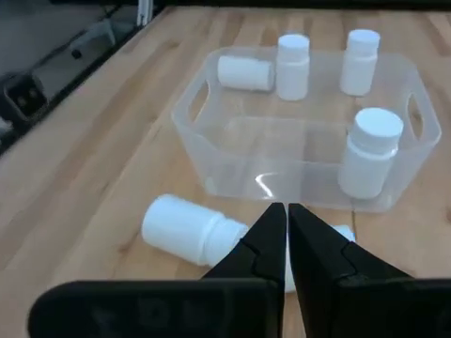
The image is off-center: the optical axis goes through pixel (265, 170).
**Question:** Using a camera-centered coordinate system with x right, y down, z forward, where is the bottle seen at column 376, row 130, in centimetres?
**Answer:** (8.2, -2.6, 22.2)

